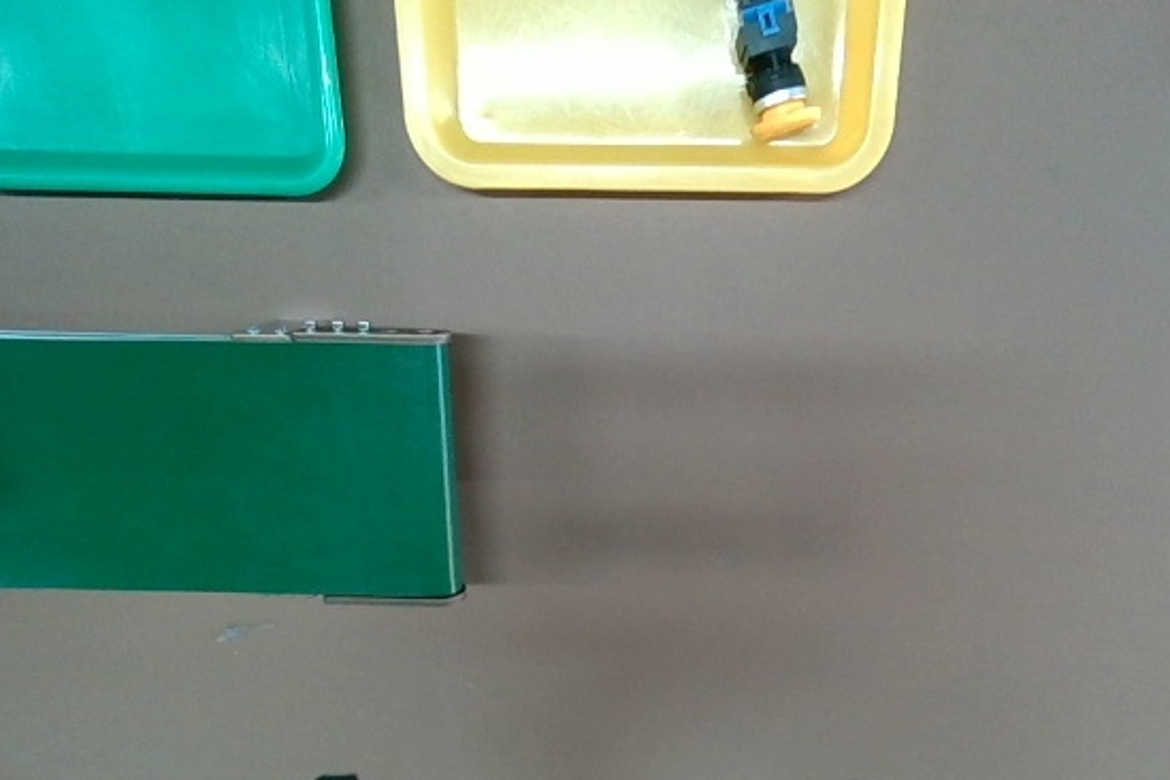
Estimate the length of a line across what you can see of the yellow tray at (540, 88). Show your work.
Real size ≈ 26.5 cm
Edges: (403, 90), (896, 90)
Size in the image = 896 - 403 = 493 px
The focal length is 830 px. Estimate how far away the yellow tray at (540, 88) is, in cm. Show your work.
Distance = focal length * real size / size in the image = 830 * 26.5 / 493 = 44.6 cm
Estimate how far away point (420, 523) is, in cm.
47.9
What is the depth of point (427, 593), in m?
0.493
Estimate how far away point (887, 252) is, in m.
0.493
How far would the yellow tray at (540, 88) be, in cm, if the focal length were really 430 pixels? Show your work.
Distance = focal length * real size / size in the image = 430 * 26.5 / 493 = 23.1 cm
